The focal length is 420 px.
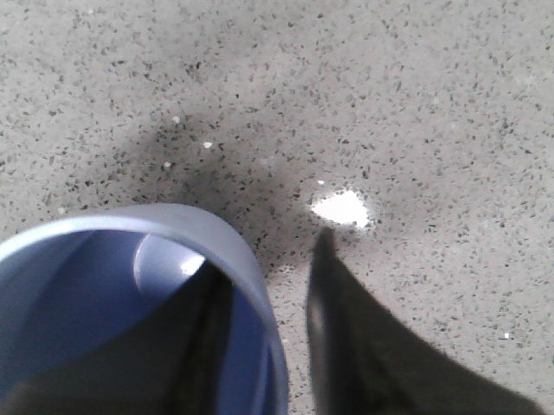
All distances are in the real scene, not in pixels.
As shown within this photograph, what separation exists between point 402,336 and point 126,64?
0.165 m

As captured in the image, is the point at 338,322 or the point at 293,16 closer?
the point at 338,322

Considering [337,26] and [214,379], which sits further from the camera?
[337,26]

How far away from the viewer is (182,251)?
0.620 feet

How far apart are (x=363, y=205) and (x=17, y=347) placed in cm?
14.2

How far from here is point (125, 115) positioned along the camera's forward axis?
0.191m

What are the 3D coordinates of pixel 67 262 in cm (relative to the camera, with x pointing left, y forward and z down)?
(6.8, 13.9, 2.4)

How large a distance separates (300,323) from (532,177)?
12.8 centimetres

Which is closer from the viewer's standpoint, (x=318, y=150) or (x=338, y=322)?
(x=338, y=322)

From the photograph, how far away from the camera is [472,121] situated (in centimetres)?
19.7

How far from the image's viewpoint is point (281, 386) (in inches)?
3.66

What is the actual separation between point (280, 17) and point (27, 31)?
11.1 centimetres

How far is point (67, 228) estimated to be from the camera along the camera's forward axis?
9.0cm

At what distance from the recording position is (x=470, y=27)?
194 mm

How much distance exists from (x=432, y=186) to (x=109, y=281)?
146 mm

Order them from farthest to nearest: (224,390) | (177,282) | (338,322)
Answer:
(177,282) > (224,390) > (338,322)

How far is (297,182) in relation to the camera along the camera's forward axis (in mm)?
196

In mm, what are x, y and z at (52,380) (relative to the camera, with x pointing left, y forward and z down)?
(32, 61, 28)

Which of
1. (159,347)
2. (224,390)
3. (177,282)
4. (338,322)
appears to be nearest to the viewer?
(159,347)

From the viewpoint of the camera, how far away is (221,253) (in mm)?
101

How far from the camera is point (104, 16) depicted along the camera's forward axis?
0.618ft

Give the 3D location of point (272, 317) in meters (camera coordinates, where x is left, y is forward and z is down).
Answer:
(0.001, 0.091, 0.028)

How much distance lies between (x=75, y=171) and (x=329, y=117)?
0.117m
